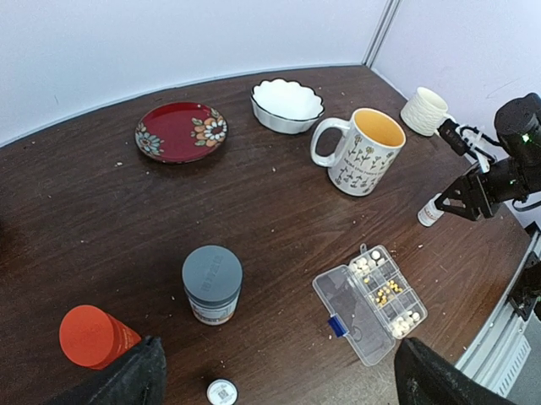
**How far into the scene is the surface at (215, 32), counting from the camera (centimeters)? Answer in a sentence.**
The surface at (215, 32) appears at a camera distance of 50.9cm.

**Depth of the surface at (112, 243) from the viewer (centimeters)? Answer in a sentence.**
The z-distance from the camera to the surface at (112, 243) is 33.0cm.

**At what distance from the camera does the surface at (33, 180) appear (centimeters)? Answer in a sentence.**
In this image, the depth of the surface at (33, 180) is roughly 34.9cm.

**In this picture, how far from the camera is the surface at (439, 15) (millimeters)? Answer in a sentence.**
The z-distance from the camera to the surface at (439, 15) is 566mm.

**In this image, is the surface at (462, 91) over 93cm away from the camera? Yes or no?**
No

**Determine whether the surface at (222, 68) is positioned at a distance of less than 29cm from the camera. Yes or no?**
No

